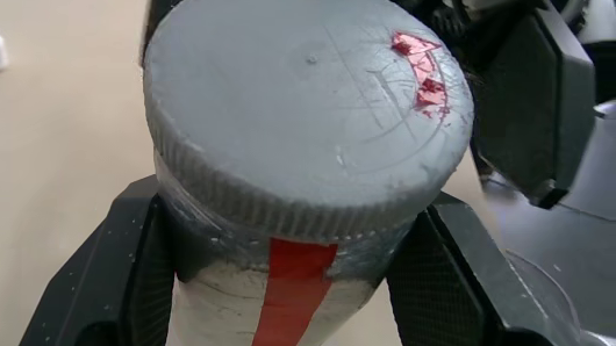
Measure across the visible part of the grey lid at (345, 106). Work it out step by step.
Physical size ≈ 4.6 cm
Edges: (147, 106), (472, 106)
Size in the image = 472 − 147 = 325 px
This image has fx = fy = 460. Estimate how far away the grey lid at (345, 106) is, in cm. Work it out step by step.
Distance = focal length × physical size / size in the image = 460 × 4.6 / 325 = 6.5 cm
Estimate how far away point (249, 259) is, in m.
0.066
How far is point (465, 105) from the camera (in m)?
0.066
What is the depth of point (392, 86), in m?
0.067
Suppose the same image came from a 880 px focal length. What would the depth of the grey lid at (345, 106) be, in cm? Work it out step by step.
Distance = focal length × physical size / size in the image = 880 × 4.6 / 325 = 12.5 cm
